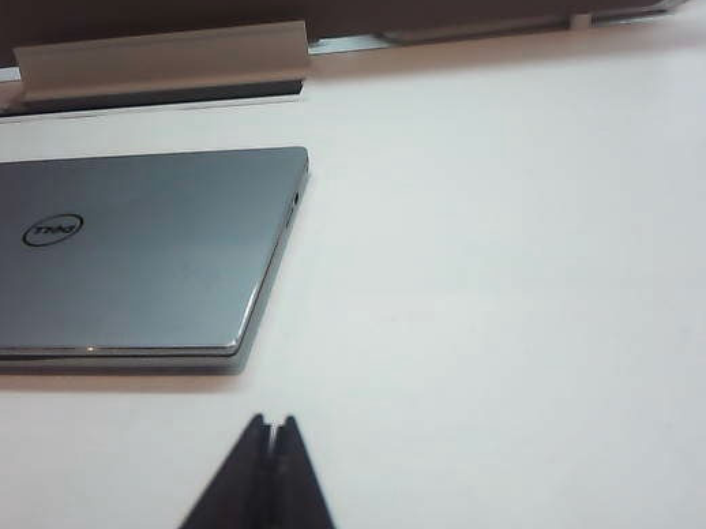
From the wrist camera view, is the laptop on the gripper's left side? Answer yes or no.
yes

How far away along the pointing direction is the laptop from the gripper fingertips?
The approach-axis offset between the TCP and the laptop is 24.1 cm.

